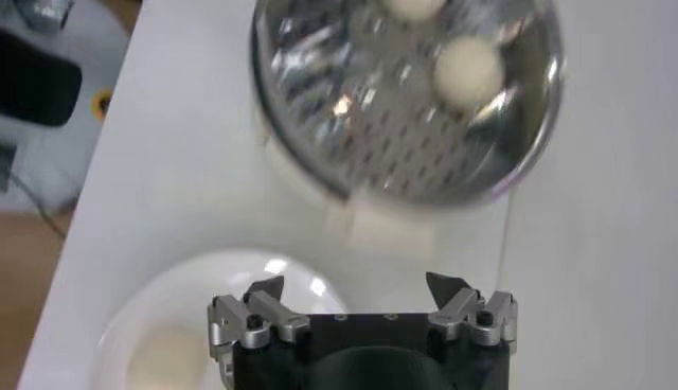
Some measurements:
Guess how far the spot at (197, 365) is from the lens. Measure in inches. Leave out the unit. 16.3
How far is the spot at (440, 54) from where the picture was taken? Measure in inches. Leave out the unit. 14.4
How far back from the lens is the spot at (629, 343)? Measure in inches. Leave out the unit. 21.5
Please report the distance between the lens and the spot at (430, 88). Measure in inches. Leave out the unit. 14.6
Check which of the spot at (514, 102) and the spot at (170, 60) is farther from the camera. spot at (170, 60)
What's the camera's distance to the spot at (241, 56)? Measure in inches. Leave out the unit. 18.2
